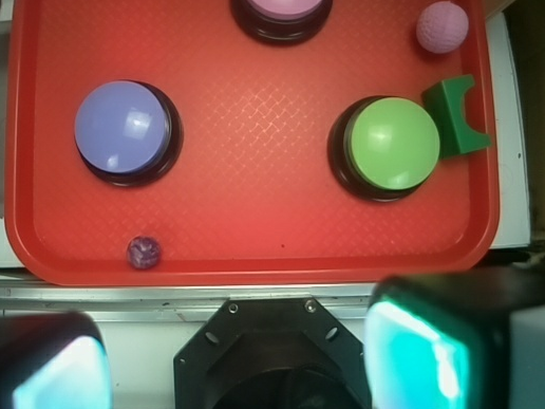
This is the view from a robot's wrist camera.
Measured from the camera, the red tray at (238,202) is 28.6 cm away.
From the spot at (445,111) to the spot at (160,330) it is 28.9 cm.
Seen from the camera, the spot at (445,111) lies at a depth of 28.1 cm.
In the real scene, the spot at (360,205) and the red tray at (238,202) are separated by 10.1 cm, point to point.
